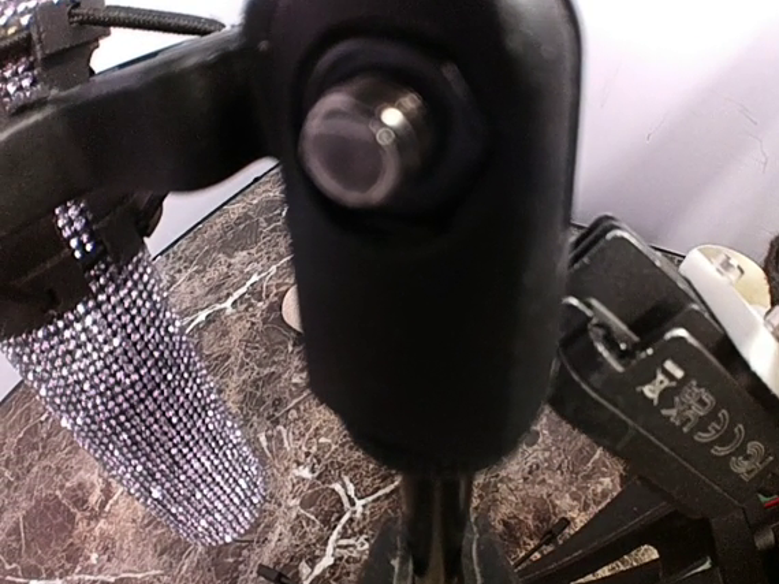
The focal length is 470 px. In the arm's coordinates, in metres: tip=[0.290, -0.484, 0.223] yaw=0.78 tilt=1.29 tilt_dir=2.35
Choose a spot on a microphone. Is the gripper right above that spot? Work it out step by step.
Microphone: at (156, 438)
Spot straight below the gripper: (436, 532)
Offset right in the image ≈ -0.067 m
Offset up in the image ≈ 0.014 m
Image right, in the arm's axes = (cos(yaw), sin(yaw)) = (cos(0.78), sin(0.78)) = (0.711, 0.703)
Image up, in the arm's axes = (-sin(yaw), cos(yaw)) = (-0.703, 0.711)
Move = offset right · image right + offset up · image up = -0.067 · (0.711, 0.703) + 0.014 · (-0.703, 0.711) = (-0.057, -0.037) m
New position = tip + move = (0.290, -0.484) + (-0.057, -0.037) = (0.233, -0.521) m
Distance to move = √((-0.057)² + (-0.037)²) = 0.068 m
Lined up (within 0.02 m)? 0.068 ≥ 0.02, so no
